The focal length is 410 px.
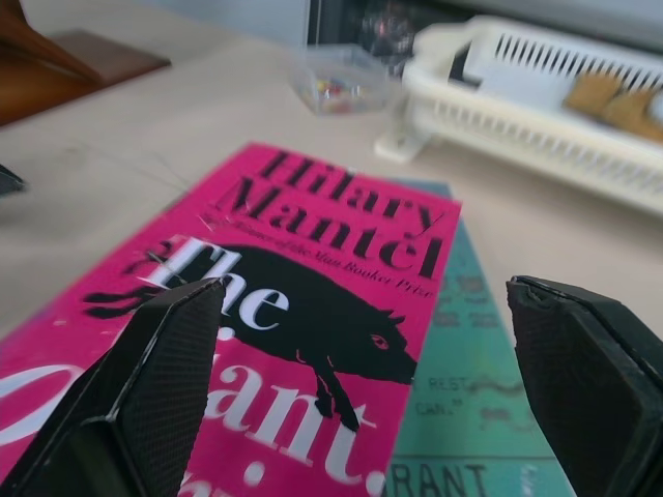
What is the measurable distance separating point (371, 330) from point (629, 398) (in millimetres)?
125

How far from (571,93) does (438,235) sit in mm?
342

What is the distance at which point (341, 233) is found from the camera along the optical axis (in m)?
0.230

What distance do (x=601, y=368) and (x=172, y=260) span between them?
0.181 m

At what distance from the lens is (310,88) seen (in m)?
0.481

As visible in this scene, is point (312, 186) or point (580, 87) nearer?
point (312, 186)

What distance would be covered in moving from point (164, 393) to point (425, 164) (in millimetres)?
390

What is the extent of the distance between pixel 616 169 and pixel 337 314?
0.819ft

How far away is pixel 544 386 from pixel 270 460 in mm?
94

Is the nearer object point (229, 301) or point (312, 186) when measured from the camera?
point (229, 301)

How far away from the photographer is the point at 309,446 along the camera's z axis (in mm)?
140

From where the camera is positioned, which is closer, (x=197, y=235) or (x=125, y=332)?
(x=125, y=332)

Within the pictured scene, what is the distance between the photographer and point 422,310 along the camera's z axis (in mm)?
193

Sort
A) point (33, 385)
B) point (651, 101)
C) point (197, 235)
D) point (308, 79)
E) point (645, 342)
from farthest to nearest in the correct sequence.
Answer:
point (308, 79)
point (651, 101)
point (197, 235)
point (33, 385)
point (645, 342)

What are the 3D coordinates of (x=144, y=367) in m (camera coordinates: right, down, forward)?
(-0.028, 0.018, 0.062)

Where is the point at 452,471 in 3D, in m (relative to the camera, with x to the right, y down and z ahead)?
(0.049, 0.086, 0.157)

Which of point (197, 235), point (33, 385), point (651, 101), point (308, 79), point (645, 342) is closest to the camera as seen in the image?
point (645, 342)

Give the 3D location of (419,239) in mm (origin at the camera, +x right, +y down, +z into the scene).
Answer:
(53, -5, 234)

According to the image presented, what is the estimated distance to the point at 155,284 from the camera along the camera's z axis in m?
0.188

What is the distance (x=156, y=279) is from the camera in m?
0.190

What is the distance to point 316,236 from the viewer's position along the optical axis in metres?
0.225

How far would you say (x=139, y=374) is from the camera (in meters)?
0.061

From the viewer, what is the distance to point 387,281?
0.205m
